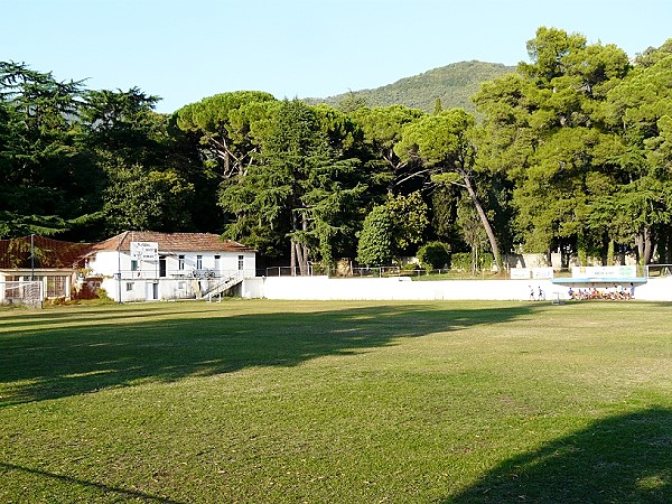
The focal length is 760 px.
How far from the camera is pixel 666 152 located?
5275 centimetres

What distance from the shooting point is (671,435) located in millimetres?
9477

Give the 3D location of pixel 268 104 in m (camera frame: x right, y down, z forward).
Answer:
(-6.26, -13.61, 70.50)

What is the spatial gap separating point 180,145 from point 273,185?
13.4 metres

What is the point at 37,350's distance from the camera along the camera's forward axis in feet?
69.8

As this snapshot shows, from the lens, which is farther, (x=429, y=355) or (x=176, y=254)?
(x=176, y=254)

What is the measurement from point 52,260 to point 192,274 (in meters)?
11.3

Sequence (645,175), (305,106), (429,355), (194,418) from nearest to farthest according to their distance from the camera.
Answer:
(194,418)
(429,355)
(645,175)
(305,106)

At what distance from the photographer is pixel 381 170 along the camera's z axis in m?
72.9

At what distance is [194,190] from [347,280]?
21844mm

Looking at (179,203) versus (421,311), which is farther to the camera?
(179,203)

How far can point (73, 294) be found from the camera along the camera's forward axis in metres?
58.9

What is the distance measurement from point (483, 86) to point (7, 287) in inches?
1574

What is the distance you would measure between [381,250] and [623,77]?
23380 millimetres

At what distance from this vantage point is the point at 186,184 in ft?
234

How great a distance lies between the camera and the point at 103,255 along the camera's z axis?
2434 inches

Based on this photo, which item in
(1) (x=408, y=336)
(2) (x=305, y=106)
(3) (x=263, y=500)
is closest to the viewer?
(3) (x=263, y=500)

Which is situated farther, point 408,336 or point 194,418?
point 408,336

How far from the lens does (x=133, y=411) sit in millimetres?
11695

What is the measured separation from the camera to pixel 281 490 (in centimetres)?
748

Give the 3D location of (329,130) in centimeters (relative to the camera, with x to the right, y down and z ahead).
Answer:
(-57, -1126, 7069)

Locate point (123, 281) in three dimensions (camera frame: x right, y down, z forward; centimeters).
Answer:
(-1672, 234, 6009)

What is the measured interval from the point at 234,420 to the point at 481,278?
161 feet
